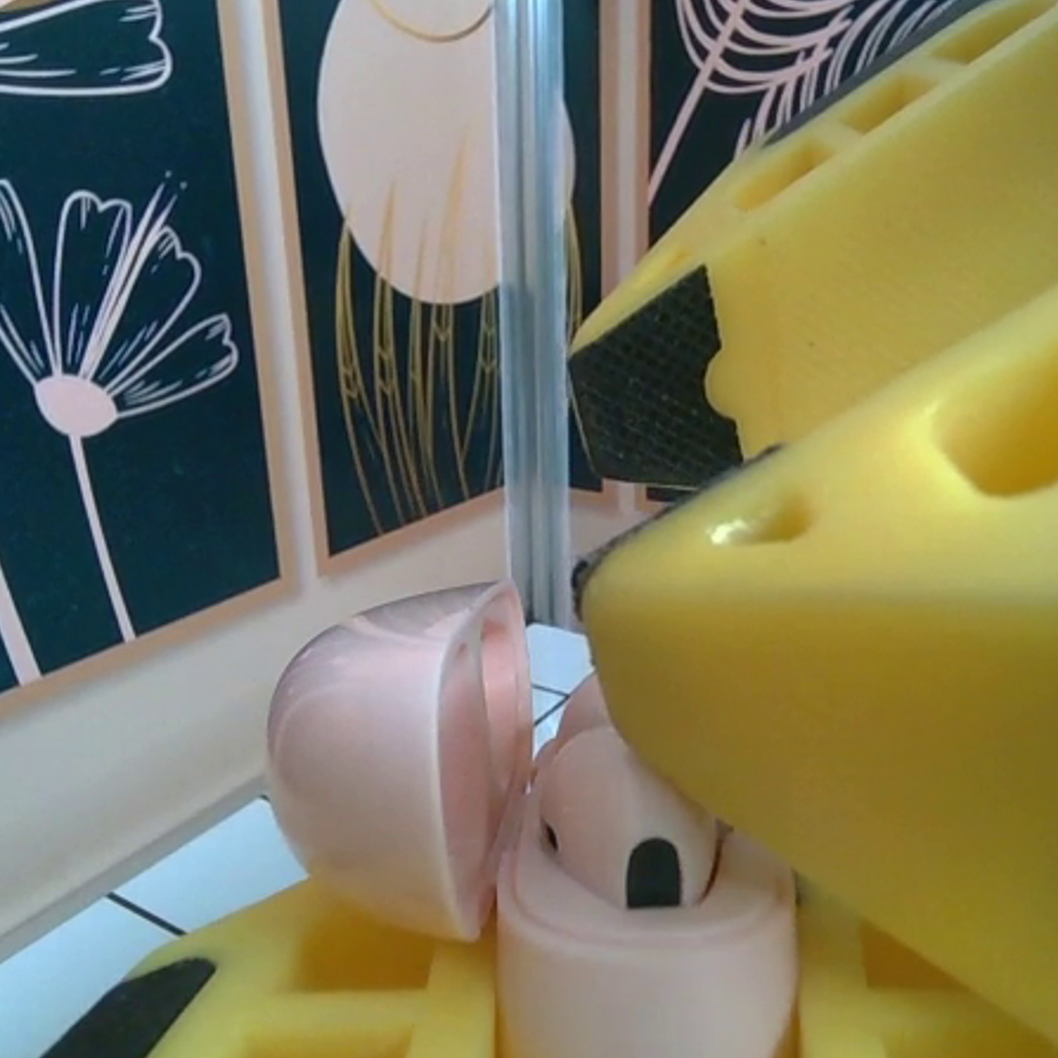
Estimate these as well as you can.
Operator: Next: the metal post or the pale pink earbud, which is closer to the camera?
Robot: pale pink earbud
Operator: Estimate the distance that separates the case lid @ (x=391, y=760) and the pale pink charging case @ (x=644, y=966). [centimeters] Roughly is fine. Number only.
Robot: 2
